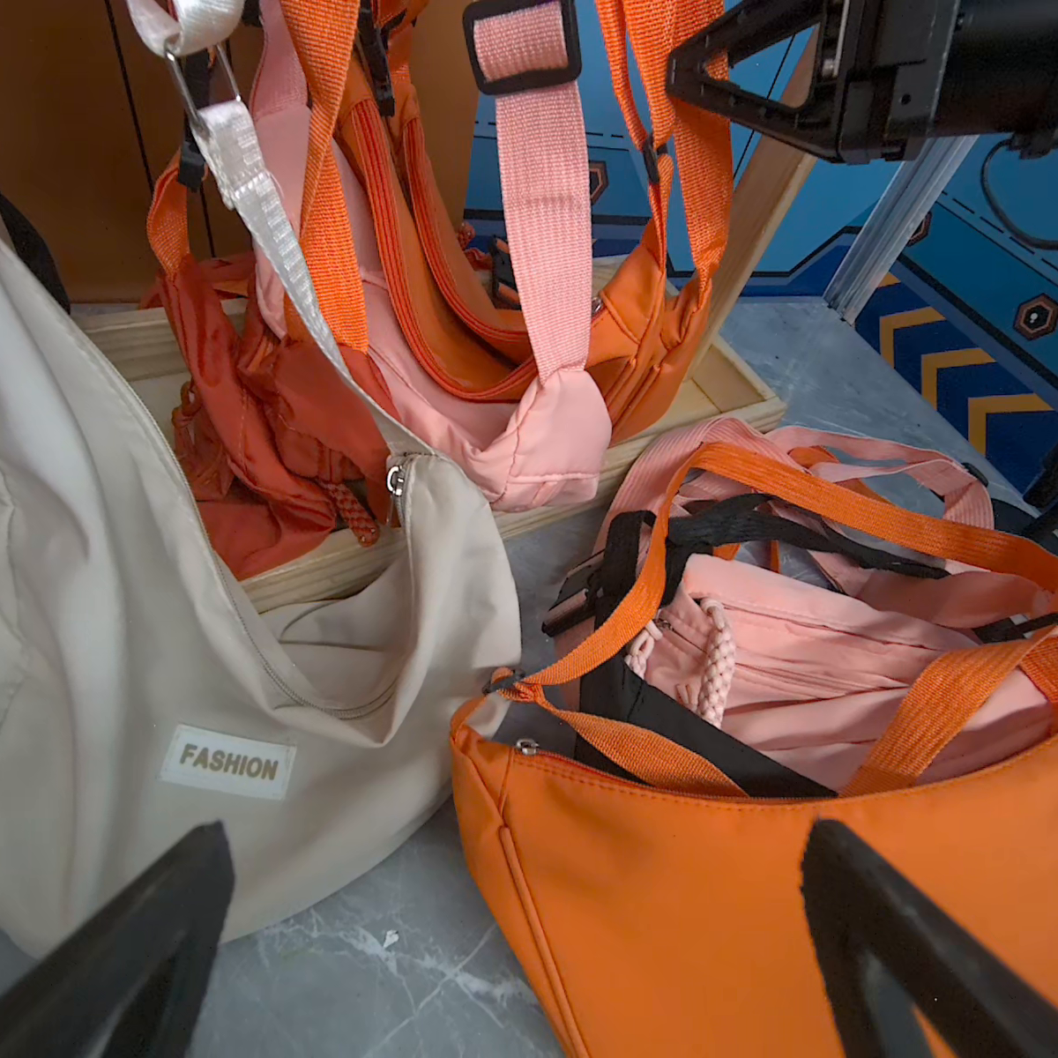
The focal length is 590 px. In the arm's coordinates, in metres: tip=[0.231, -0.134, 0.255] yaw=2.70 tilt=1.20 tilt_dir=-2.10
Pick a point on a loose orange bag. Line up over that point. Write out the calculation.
Loose orange bag: pixel (656, 871)
Going straight down, the gripper lands at: (404, 997)
Offset right in the picture ~ 0.088 m
Offset up in the picture ~ 0.033 m
Picture right, in the arm's axes = (cos(yaw), sin(yaw)) = (cos(2.70), sin(2.70)) = (-0.904, 0.427)
Picture up, in the arm's axes = (-sin(yaw), cos(yaw)) = (-0.427, -0.904)
Move = offset right * picture right + offset up * picture up = 0.088 * (-0.904, 0.427) + 0.033 * (-0.427, -0.904) = (-0.094, 0.008) m
New position = tip + move = (0.231, -0.134) + (-0.094, 0.008) = (0.137, -0.126) m
Length of the move = sqrt((-0.094)**2 + 0.008**2) = 0.094 m
Already lined up (within 0.02 m)? 0.094 >= 0.02, so no
